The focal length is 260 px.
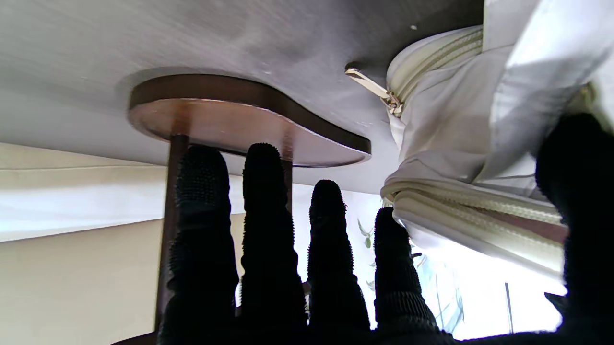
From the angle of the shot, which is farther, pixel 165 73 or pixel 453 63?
pixel 165 73

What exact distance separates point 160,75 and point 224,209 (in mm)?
102

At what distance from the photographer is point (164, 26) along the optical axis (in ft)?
0.344

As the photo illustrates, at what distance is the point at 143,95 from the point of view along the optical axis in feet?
0.496

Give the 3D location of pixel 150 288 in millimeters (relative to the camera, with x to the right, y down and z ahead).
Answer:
(-226, 165, 362)

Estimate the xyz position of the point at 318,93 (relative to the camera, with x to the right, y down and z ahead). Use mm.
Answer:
(3, -47, 163)

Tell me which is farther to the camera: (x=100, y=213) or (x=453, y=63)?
(x=100, y=213)

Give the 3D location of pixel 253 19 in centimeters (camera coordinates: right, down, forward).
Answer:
(-2.3, -5.8, 10.1)

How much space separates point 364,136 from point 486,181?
6.40 inches

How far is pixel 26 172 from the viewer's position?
0.281m

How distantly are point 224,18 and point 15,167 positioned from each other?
13.36 inches

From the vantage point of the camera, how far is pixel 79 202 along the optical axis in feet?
1.036

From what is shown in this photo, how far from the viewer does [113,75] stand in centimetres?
14.2

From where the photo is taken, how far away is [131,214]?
14.08 inches

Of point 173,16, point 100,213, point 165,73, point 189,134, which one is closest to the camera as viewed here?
point 173,16

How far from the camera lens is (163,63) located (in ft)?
0.430

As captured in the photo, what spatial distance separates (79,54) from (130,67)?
2.1 centimetres

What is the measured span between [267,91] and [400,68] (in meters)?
0.075

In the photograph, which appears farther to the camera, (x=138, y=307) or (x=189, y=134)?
(x=138, y=307)

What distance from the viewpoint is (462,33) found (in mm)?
100

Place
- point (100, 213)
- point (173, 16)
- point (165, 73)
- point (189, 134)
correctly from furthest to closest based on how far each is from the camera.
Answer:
point (100, 213), point (189, 134), point (165, 73), point (173, 16)

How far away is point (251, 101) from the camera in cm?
14.8

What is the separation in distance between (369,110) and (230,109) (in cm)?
9.6
